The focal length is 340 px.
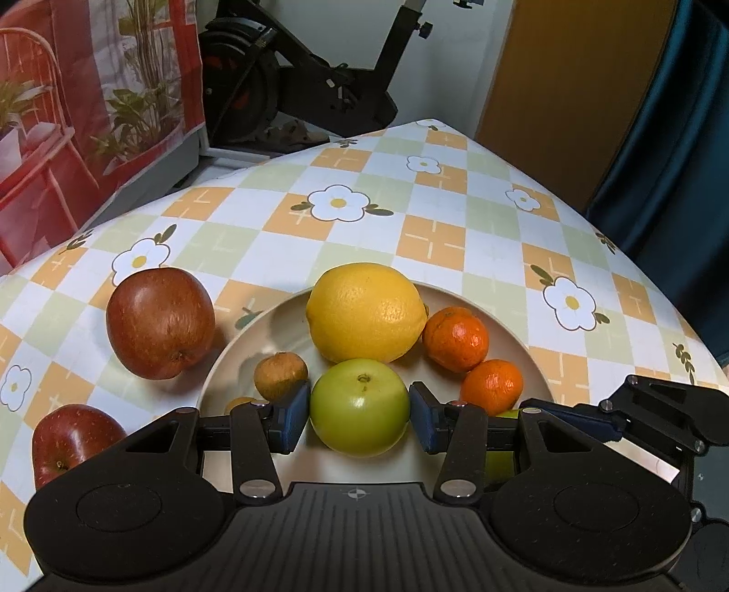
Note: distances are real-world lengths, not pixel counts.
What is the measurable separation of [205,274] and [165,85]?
0.893 m

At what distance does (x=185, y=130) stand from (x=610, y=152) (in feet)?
3.880

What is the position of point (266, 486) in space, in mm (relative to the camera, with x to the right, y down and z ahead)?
(-19, 37, 62)

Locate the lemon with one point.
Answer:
(366,312)

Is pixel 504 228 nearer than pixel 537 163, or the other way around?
pixel 504 228

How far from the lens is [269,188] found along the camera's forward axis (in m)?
0.302

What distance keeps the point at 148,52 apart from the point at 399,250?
927 mm

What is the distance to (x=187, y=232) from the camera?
0.261 meters

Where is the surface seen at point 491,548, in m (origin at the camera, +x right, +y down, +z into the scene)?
(0.023, 0.041, 0.044)

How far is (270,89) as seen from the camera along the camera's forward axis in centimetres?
93.1

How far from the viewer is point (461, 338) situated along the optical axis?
0.174 m

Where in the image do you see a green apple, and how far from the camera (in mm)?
(360,406), 129 mm

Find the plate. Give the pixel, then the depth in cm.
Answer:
(507, 346), 19.1 cm

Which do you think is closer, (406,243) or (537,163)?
(406,243)

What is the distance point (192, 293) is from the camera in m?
0.169

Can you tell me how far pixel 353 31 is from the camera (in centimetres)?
92.7

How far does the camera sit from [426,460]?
169 millimetres

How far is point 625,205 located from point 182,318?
852 millimetres

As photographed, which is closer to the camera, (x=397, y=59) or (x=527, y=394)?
(x=527, y=394)

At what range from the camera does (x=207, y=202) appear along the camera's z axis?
11.26 inches
